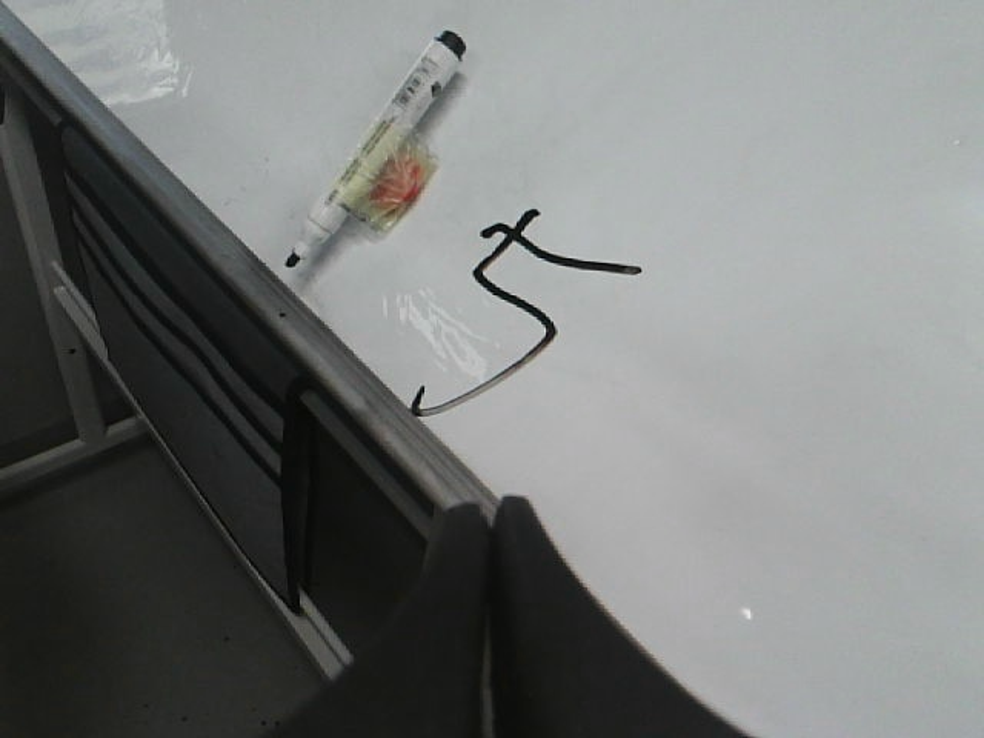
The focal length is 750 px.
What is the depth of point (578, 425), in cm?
29.7
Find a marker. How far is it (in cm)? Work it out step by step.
Position in the image: (435, 68)
Edges: (294, 265), (457, 36)
Size in pixels = sqrt((457 - 294)**2 + (265 - 36)**2) = 281 px
Actual size ~ 13.3 cm
Depth = focal length * actual size / size in pixels = 750 * 13.3 / 281 = 35.5 cm
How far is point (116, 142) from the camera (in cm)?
46.5
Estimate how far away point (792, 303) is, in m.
0.27
